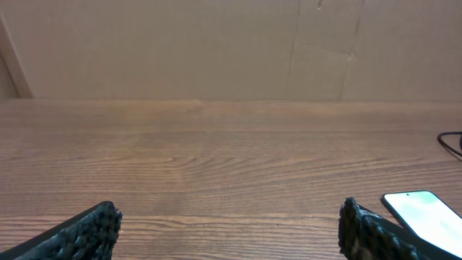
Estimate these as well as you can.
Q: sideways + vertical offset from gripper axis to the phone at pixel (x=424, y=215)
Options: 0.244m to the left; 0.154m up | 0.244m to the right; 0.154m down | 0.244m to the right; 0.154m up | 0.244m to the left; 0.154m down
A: 0.244m to the right; 0.154m down
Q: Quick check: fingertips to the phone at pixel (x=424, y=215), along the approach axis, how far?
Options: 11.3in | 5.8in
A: 5.8in
